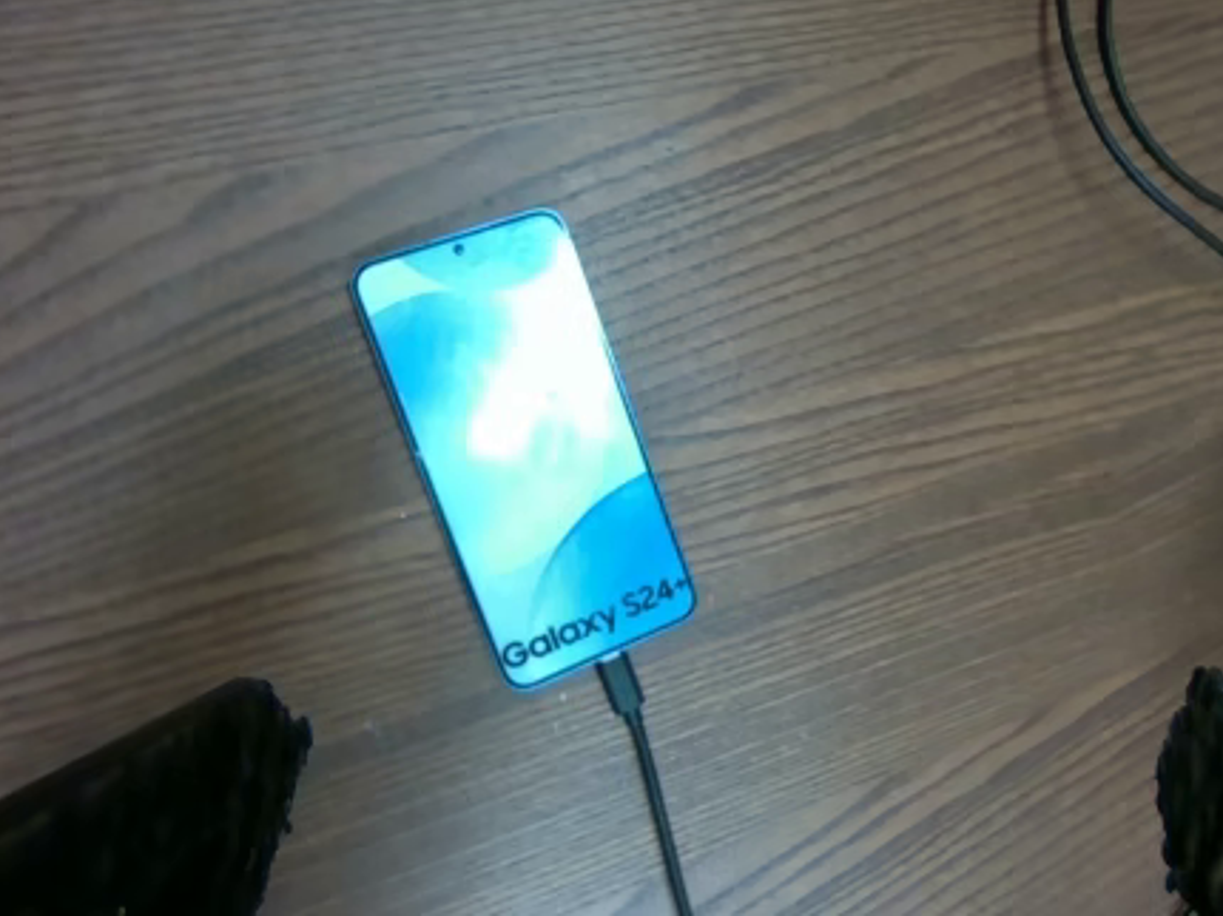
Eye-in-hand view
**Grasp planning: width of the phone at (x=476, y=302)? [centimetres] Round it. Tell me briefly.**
The true width of the phone at (x=476, y=302) is 7 centimetres.

